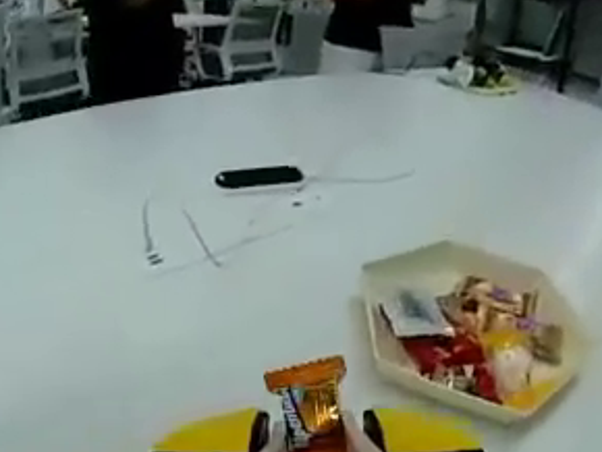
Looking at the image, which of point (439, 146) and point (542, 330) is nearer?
point (542, 330)

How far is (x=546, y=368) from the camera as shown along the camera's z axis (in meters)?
0.317

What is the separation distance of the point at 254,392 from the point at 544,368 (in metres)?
0.238

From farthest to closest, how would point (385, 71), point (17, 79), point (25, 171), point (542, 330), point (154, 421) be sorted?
point (17, 79), point (385, 71), point (25, 171), point (542, 330), point (154, 421)

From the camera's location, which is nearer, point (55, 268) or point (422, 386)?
point (422, 386)

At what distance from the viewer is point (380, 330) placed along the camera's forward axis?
1.084 feet

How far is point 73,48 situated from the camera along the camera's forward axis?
7.354ft

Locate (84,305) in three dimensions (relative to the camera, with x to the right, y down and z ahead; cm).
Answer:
(-19.2, 7.2, 35.2)

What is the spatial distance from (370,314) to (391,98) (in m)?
0.873

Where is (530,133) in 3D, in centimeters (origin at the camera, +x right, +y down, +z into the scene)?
(56.9, -22.4, 96.8)

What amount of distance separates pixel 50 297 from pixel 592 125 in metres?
1.493

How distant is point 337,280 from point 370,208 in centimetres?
16.1

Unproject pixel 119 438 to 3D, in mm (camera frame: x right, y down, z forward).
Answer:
(-119, 141, 248)

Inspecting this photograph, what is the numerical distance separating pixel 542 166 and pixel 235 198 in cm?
60.1

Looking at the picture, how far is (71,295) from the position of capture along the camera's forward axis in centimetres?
36.1

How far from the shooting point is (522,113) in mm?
1156

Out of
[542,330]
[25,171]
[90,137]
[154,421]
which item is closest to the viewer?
[154,421]

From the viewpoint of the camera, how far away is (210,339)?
0.339 m

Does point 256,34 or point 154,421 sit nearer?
point 154,421

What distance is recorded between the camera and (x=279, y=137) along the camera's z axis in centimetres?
74.7

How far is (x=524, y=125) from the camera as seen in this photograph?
3.346ft

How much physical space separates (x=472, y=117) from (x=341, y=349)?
86.3 cm

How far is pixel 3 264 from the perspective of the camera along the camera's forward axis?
1.252 ft
